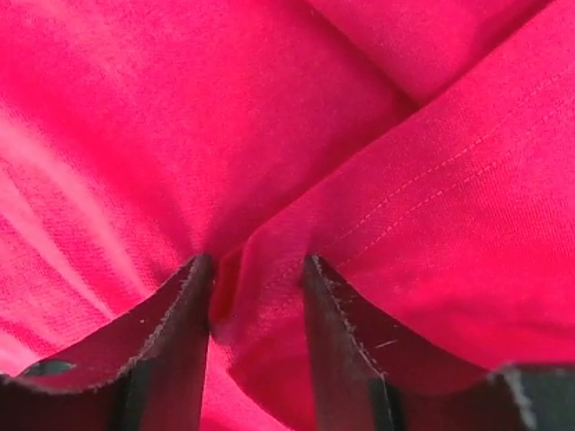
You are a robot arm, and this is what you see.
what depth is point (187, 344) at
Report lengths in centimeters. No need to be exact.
That's 10 cm.
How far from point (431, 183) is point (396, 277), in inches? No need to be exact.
1 in
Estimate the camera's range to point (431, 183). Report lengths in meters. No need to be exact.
About 0.14 m from the camera.
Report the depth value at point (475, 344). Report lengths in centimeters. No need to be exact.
Approximately 16 cm.
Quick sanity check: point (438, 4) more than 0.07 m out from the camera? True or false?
true
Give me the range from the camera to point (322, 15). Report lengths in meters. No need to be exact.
Roughly 0.13 m.
